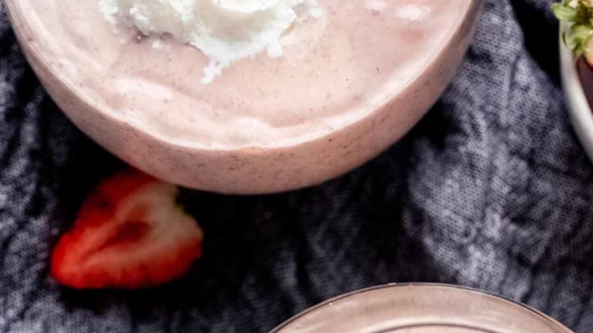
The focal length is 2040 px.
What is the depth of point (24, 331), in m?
0.422
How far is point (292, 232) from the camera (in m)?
0.431
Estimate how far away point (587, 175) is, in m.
0.420
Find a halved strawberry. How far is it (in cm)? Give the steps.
Location: (127, 236)
Opposite edges: (52, 262), (189, 215)
Size in the image = sqrt((189 - 52)**2 + (262 - 215)**2) = 145 px
Actual size ~ 3.0 cm
Depth = focal length * actual size / size in the image = 2040 * 3.0 / 145 = 42.2 cm
